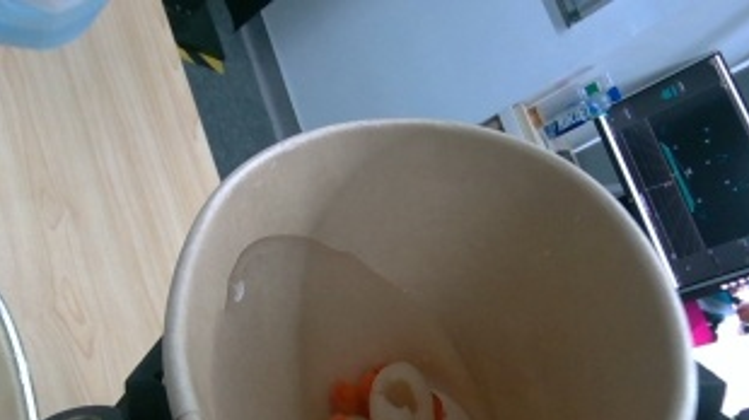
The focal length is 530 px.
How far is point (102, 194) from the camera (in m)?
0.426
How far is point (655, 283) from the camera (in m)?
0.079
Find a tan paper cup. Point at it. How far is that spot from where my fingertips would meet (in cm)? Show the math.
Where the fingertips would meet: at (395, 320), depth ≈ 11.2 cm
Tan paper cup: at (407, 240), depth ≈ 12.1 cm
Forward = object depth - fingertip depth = 12.1 - 11.2 = 0.9 cm
Right of the fingertips ≈ 0.3 cm
Down from the fingertips ≈ -1.8 cm
Straight-line distance = sqrt(forward^2 + right^2 + down^2) = sqrt(0.9^2 + 0.3^2 + (-1.8)^2) = 2.0 cm
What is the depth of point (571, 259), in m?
0.094
